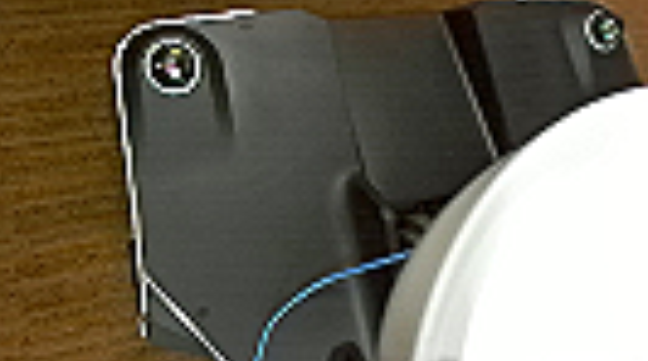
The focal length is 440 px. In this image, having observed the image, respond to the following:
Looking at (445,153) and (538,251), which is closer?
(538,251)

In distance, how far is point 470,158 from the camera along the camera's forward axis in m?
0.54

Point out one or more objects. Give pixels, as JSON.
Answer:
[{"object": "white bowl", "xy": [582, 246]}]

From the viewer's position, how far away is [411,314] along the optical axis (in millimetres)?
130

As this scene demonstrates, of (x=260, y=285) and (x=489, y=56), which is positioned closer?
(x=260, y=285)

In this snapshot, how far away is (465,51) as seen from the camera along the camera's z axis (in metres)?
0.56

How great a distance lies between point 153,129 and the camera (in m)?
0.41

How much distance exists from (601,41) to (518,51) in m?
0.12

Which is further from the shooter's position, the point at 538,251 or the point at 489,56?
the point at 489,56

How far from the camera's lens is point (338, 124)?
463 mm

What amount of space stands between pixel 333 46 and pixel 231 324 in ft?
1.11

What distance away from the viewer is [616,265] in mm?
144

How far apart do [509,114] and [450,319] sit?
17.87 inches

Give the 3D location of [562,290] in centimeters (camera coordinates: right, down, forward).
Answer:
(7.2, 3.3, 13.9)

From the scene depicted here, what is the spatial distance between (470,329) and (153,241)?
0.33 meters

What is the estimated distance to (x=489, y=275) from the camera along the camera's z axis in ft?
0.45

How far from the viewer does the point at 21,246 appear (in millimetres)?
500

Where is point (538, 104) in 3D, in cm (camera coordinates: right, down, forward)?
(25.9, -9.2, 54.8)
